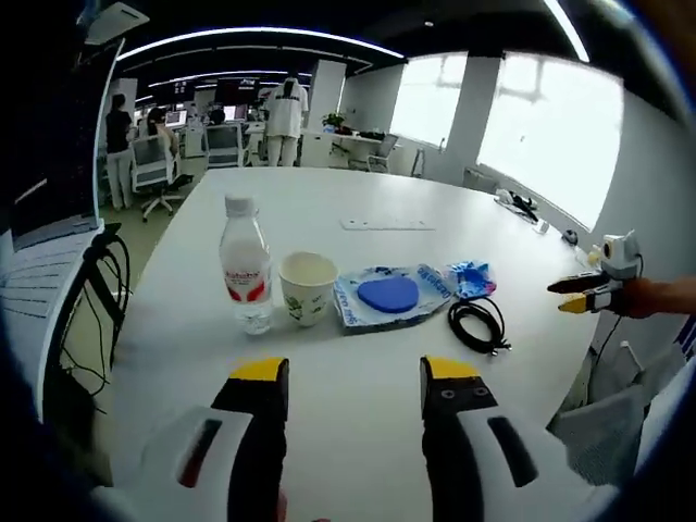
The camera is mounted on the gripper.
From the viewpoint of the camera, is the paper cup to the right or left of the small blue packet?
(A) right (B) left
B
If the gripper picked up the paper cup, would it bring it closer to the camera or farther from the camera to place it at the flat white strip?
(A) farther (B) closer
A
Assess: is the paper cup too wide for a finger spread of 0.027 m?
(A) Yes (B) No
A
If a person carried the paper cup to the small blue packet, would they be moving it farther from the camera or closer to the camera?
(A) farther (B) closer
A
